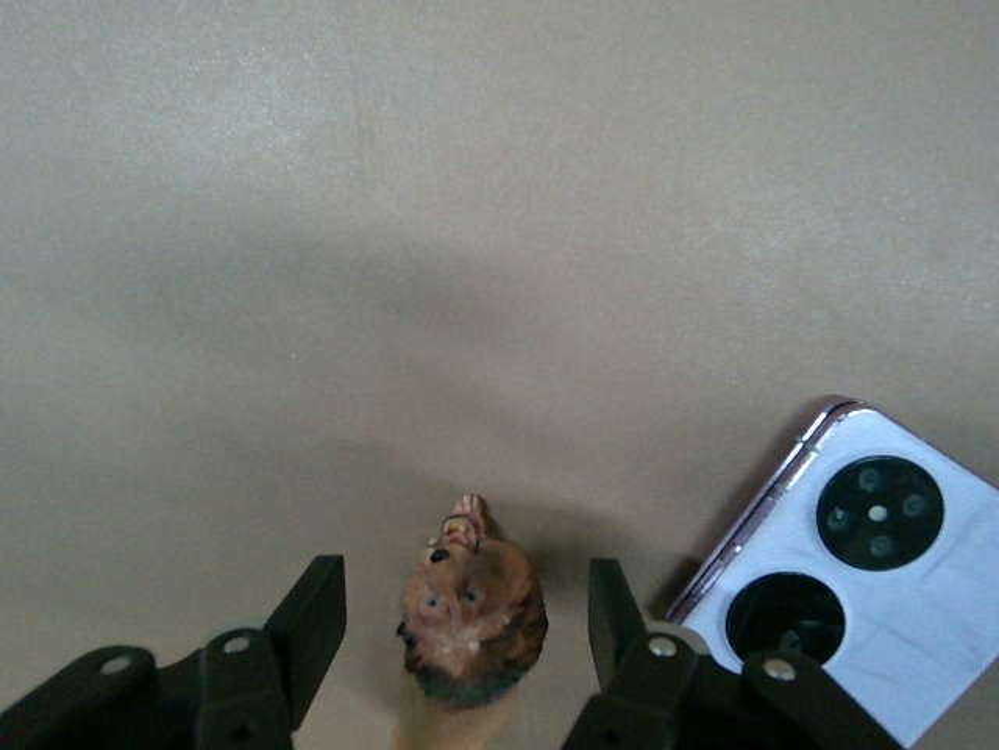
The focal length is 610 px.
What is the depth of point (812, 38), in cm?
15.8
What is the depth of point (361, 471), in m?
0.192
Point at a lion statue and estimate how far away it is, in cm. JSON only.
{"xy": [470, 622], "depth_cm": 11.7}
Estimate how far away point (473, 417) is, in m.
0.185
